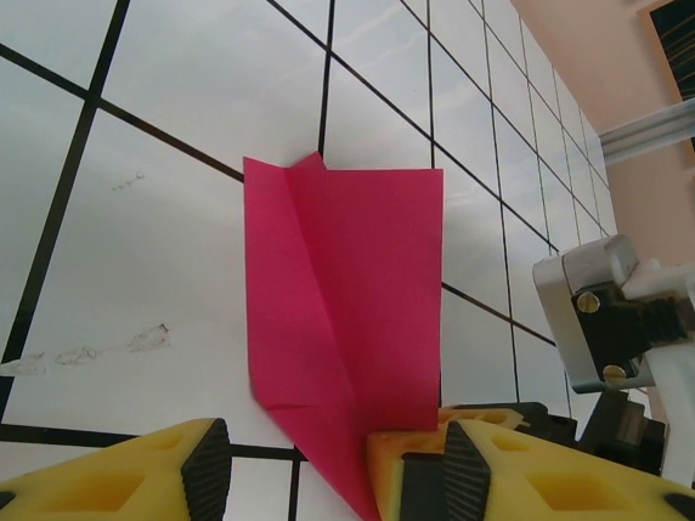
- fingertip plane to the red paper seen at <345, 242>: 113 millimetres.
